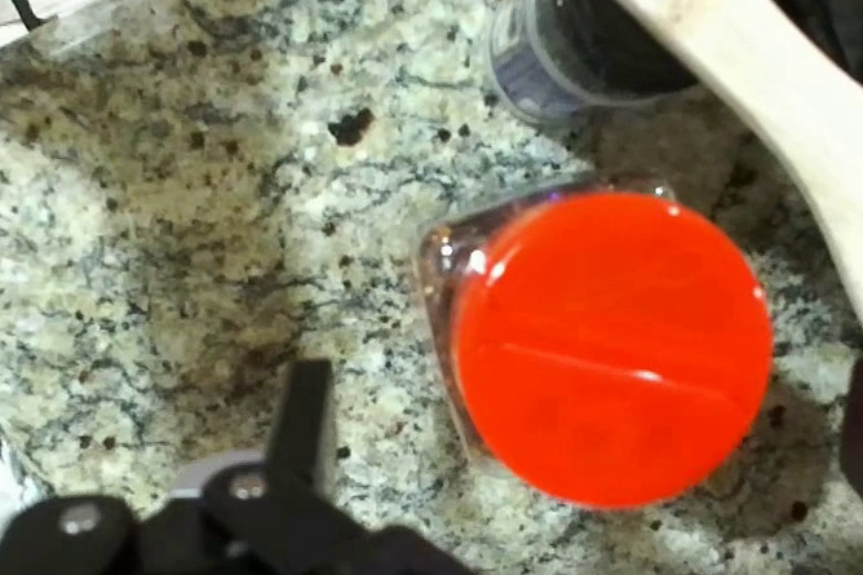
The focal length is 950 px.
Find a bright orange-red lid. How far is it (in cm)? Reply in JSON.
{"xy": [611, 319], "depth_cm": 16.3}
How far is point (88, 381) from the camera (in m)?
0.306
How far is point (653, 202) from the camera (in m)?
0.162
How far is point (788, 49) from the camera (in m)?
0.189
